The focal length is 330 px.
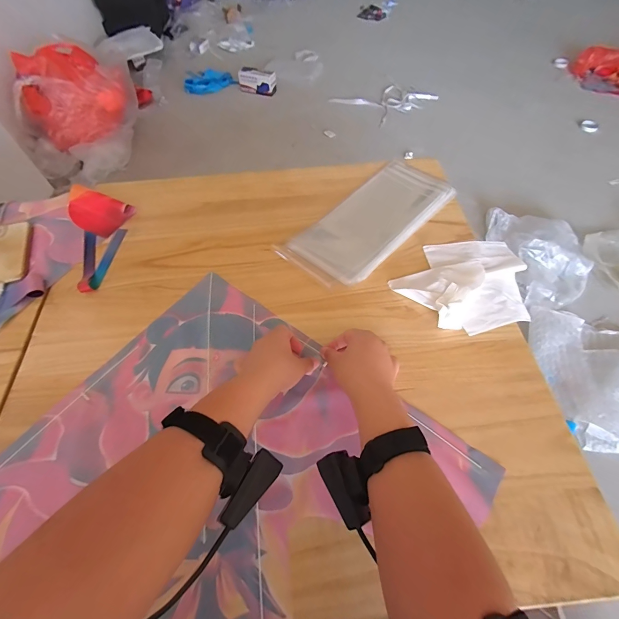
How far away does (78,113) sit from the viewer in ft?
4.669

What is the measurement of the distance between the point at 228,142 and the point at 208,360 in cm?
148.4

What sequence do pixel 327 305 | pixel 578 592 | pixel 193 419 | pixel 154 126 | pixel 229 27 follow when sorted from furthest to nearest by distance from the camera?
pixel 229 27
pixel 154 126
pixel 327 305
pixel 578 592
pixel 193 419

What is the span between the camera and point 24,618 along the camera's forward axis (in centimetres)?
17.2

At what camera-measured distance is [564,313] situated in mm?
1029

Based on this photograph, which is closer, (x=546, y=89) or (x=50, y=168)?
(x=50, y=168)

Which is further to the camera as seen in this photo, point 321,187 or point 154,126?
point 154,126

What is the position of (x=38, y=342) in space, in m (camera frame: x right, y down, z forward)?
(-0.429, 0.053, 0.515)

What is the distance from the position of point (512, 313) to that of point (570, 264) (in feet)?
2.719

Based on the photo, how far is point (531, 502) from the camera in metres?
0.385

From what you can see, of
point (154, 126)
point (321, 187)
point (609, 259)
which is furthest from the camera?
point (154, 126)

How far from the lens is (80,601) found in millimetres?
186

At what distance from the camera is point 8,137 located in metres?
1.343

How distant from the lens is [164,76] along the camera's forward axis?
1.926m

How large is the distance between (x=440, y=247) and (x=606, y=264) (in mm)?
1000

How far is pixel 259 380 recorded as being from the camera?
1.142 ft

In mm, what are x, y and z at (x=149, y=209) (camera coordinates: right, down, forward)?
(-335, -209, 681)

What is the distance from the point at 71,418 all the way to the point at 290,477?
12.38 inches

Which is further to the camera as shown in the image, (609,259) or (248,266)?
(609,259)

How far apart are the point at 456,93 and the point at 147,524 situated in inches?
88.50

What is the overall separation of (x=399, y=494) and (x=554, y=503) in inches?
9.92

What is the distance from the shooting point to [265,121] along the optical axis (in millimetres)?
1743

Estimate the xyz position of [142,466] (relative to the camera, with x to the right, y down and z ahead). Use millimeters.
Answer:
(-125, 117, 243)
